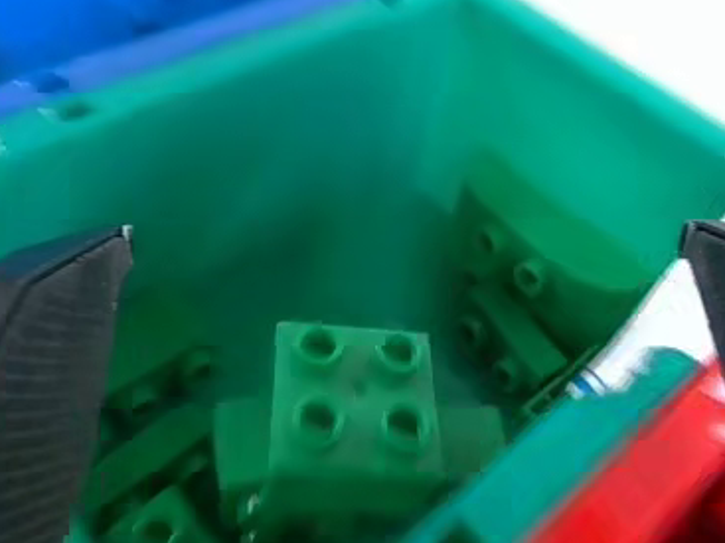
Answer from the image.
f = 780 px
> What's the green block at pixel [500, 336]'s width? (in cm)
1.7 cm
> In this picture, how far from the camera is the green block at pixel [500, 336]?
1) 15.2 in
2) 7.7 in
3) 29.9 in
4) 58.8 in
2
